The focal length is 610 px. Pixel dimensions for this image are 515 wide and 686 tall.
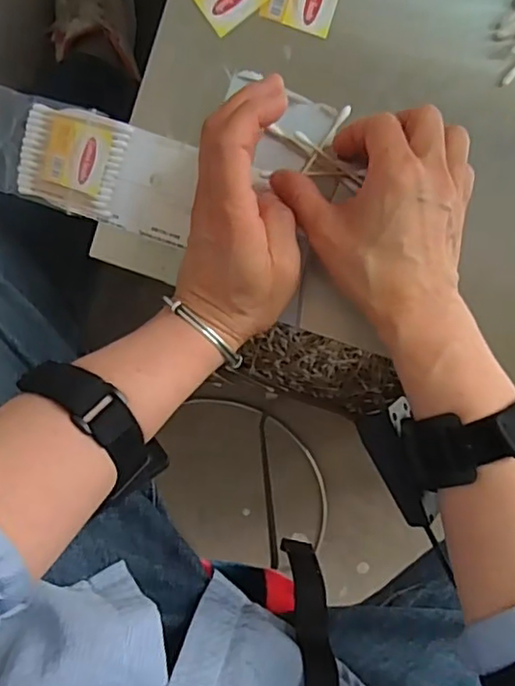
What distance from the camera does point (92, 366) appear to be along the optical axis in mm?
321

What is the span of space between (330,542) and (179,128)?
70.0 cm

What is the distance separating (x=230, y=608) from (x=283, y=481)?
1.690 feet

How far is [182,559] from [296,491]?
50.0 centimetres

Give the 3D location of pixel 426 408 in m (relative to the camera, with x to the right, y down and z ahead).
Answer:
(0.087, 0.033, 0.311)

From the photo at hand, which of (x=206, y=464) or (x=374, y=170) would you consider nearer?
(x=374, y=170)

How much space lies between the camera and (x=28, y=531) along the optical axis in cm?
27.5

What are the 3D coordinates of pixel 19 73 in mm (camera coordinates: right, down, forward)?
(-307, -347, 779)

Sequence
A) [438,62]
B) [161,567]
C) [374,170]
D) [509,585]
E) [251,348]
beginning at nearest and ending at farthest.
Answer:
1. [509,585]
2. [374,170]
3. [161,567]
4. [438,62]
5. [251,348]

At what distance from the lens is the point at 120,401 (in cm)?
30.9

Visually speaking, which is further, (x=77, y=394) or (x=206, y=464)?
(x=206, y=464)

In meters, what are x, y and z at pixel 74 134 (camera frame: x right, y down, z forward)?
(-0.115, -0.131, 0.381)

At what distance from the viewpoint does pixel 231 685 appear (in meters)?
0.350

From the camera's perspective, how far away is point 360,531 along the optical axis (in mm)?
898

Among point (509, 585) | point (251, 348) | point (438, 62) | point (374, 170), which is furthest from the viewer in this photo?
point (251, 348)

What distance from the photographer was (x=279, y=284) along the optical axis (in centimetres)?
33.8

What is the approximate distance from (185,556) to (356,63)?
474 mm

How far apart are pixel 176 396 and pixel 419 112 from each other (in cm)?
21.2

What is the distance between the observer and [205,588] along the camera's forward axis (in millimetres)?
418

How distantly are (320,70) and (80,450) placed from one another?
0.459 m

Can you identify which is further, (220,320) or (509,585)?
(220,320)

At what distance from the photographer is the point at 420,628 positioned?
41.1 cm

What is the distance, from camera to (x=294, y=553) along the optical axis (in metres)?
0.472
